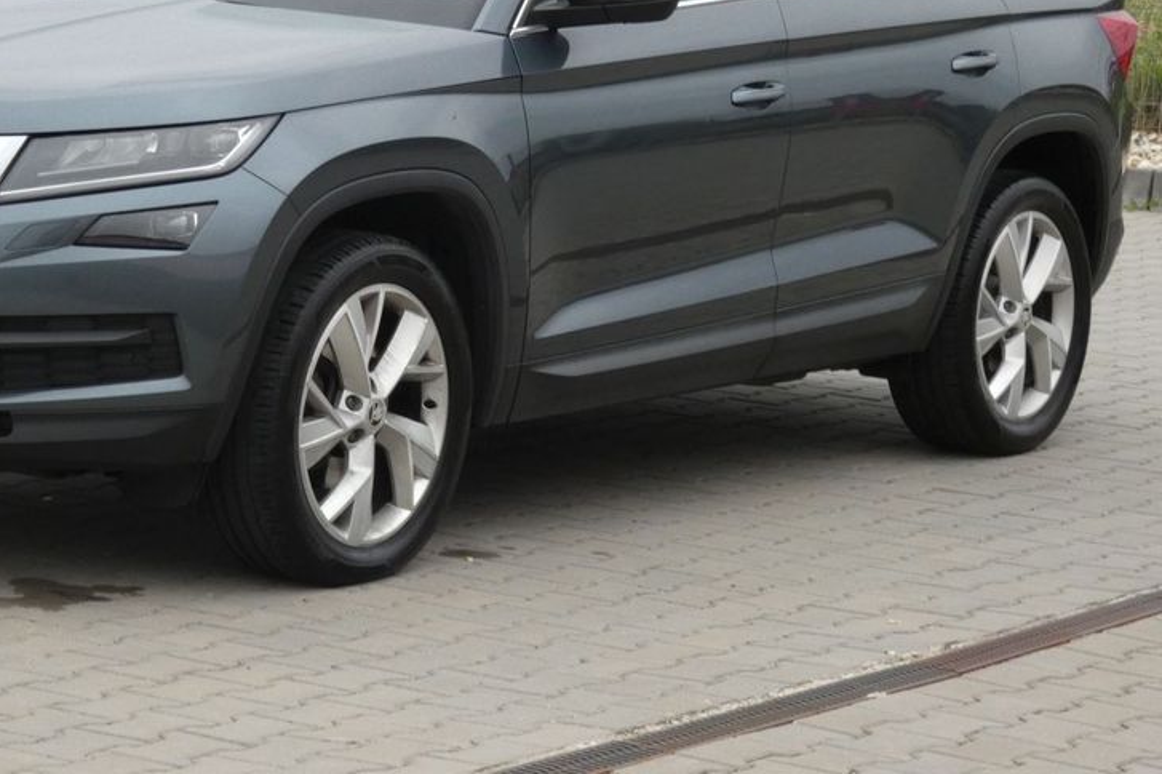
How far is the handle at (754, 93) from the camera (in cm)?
957.2
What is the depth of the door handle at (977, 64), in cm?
1038.5
